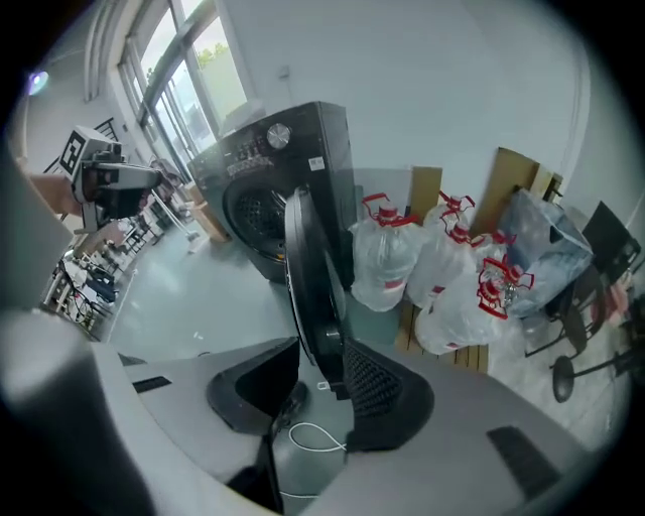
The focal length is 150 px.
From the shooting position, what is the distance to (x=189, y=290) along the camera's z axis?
1207mm

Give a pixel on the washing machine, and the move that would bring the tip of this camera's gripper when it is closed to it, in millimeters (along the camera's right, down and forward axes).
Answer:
(267,170), offset (-153, -322, 295)

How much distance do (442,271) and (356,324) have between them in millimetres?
490

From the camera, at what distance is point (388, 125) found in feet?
2.35

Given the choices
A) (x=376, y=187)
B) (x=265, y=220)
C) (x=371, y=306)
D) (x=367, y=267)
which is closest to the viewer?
(x=367, y=267)

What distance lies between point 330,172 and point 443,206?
0.71 m

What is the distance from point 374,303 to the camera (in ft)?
2.41

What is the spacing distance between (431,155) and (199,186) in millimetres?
1307

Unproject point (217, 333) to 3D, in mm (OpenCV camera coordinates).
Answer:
(-724, 502, 885)

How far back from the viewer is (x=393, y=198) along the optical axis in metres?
0.89

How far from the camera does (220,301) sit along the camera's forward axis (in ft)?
3.44

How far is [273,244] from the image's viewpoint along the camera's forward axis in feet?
2.54

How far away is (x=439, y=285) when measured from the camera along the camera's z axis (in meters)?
0.60

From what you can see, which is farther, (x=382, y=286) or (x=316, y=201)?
(x=382, y=286)

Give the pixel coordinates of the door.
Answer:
[308,271]

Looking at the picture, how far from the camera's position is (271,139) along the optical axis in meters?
0.32

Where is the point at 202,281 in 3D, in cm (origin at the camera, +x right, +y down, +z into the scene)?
(-114.4, 19.8, 124.3)

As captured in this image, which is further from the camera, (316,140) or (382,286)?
(382,286)

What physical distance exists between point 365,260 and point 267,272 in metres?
0.66
